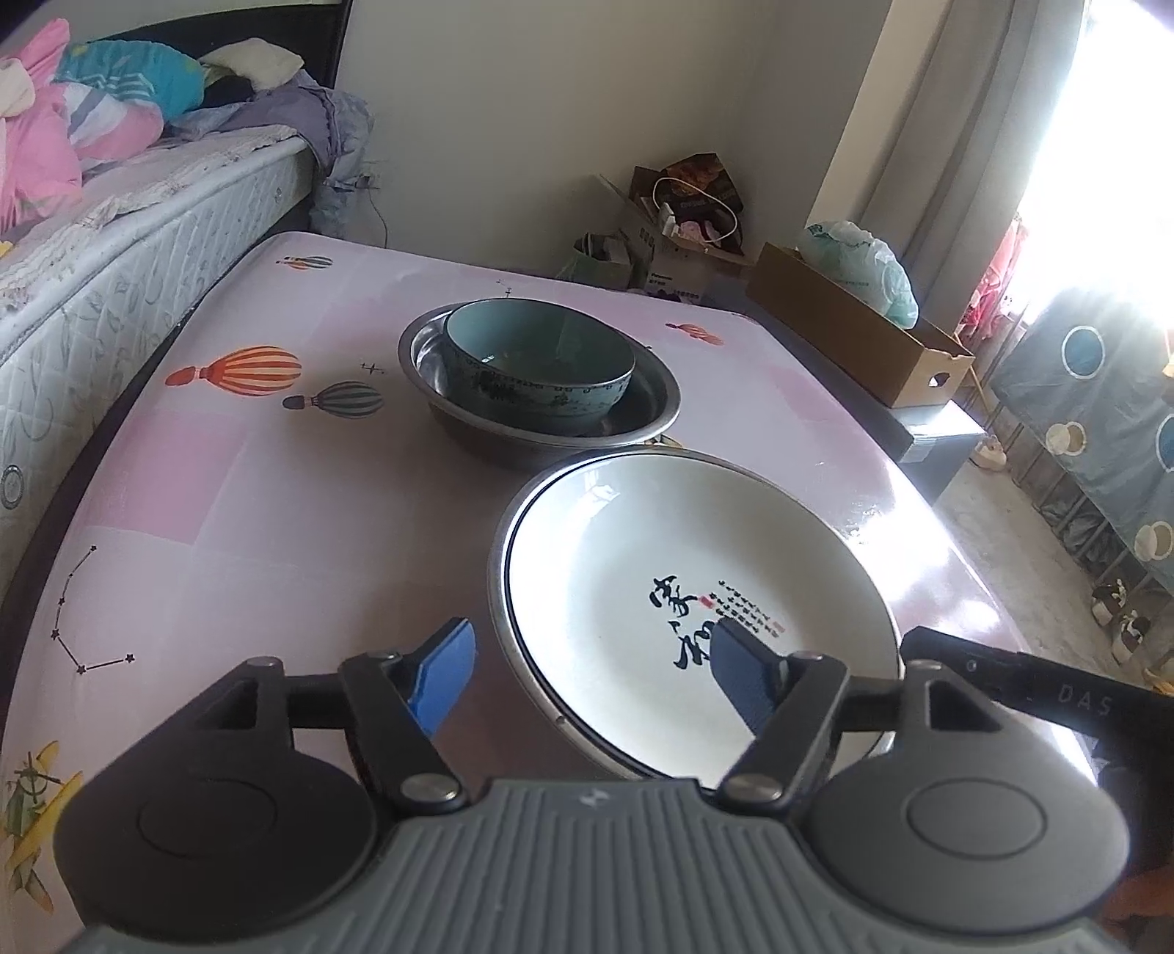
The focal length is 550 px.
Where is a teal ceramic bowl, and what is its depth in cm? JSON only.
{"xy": [499, 382], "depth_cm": 27.5}
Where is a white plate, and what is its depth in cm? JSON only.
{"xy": [617, 555], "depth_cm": 26.2}
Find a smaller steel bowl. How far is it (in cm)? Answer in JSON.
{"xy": [646, 412], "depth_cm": 32.2}
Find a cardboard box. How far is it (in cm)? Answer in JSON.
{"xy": [919, 365], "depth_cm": 73.8}
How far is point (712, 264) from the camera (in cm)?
148.6
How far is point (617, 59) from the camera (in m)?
1.320
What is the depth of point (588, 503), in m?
0.262
